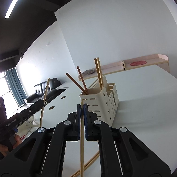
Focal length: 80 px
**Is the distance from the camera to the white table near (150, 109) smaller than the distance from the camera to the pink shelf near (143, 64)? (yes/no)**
yes

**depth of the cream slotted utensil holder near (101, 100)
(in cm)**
It's about 25.5 cm away.

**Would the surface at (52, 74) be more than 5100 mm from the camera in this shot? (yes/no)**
no

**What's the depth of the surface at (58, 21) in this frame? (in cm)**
I'd estimate 148.5 cm.

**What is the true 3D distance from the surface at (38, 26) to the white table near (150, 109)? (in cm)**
Looks like 337.6 cm.

